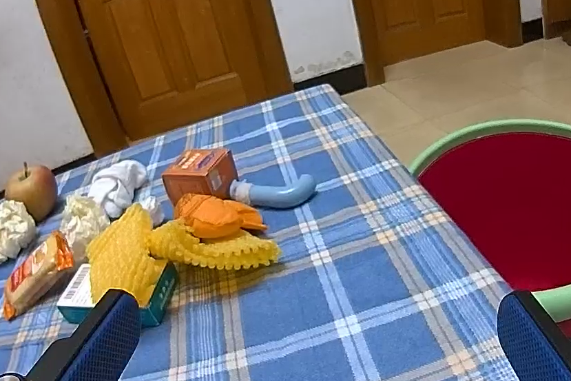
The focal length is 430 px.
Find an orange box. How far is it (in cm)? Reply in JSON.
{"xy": [207, 172], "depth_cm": 33.9}
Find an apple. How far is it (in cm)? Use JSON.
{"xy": [31, 184], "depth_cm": 40.6}
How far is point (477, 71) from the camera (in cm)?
195.6
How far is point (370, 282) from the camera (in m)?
0.26
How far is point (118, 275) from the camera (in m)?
0.24
